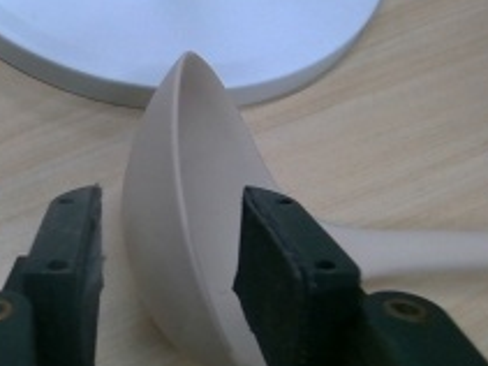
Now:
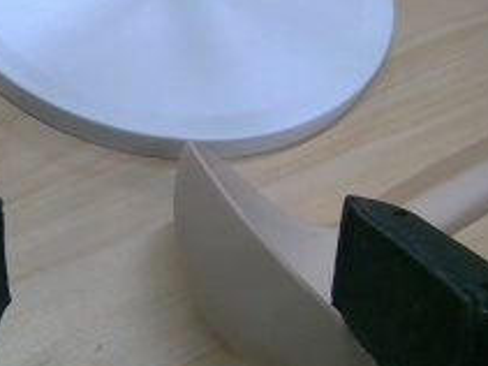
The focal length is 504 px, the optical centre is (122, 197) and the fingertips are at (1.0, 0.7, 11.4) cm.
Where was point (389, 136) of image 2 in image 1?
[374, 92]
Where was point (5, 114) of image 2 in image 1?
out of view
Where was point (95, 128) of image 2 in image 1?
[74, 77]
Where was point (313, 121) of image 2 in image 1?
[297, 74]
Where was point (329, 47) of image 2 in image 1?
out of view
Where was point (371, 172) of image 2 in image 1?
[353, 128]
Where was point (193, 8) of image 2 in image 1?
out of view
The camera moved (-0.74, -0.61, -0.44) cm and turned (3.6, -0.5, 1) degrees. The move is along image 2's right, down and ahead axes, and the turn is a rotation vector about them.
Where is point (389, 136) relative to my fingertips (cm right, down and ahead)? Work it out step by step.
Match in image 1: (374, 92)
Lens distortion: small
With the camera's turn undone = (374, 92) rotated by (-3.6, 0.5, -1) degrees = (375, 120)
Disparity in y = 120 − 136 = -16 px
Pixels from centre = 120 − 197 = -77 px
Depth = (focal length × move down − pixels from centre × move ahead) / disparity = (504 × (-0.61) − (-77) × (-0.44)) / (-16) = (-307.44 − 33.88) / (-16) = -341.32 / (-16) = 21.3 cm
Right of the camera = (x − centre x) × depth / focal length = (389 − 122) × 21.3 / 504 = 11.3 cm
Down from the camera = (y − centre y) × depth / focal length = (136 − 197) × 21.3 / 504 = -2.6 cm
Offset = (right, down, depth) − fingertips = (11.3, -2.6, 21.3) − (1.0, 0.7, 11.4) = (10.3, -3.3, 9.9) cm
Is that point where the fingertips would close? no
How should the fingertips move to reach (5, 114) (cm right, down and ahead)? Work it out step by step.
Match in image 1: out of view, so can't triangulate
Depth ≈ 19.2 cm
Right of the camera = (x − centre x) × depth / focal length = (5 − 122) × 19.2 / 504 = -4.5 cm
Down from the camera = (y − centre y) × depth / focal length = (114 − 197) × 19.2 / 504 = -3.2 cm
Offset = (right, down, depth) − fingertips = (-4.5, -3.2, 19.2) − (1.0, 0.7, 11.4) = (-5.5, -3.9, 7.8) cm
Is that point where the fingertips would close? no
